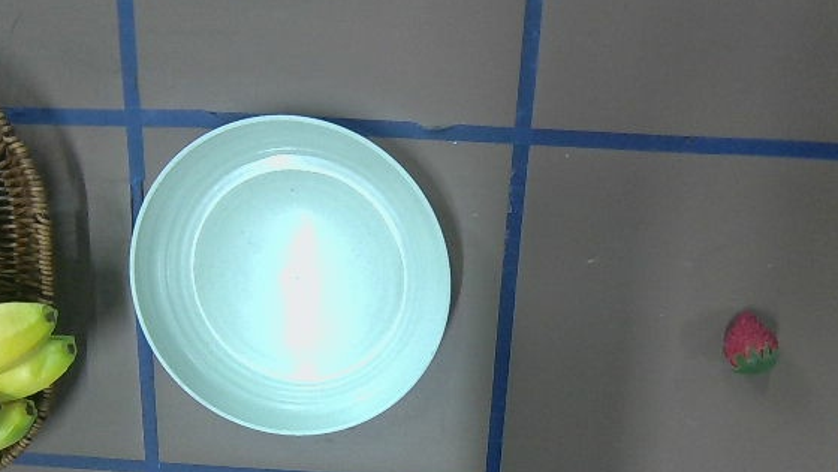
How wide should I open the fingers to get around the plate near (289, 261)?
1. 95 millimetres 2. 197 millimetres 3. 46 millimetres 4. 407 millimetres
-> 2
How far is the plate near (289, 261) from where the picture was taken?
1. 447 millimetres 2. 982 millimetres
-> 1
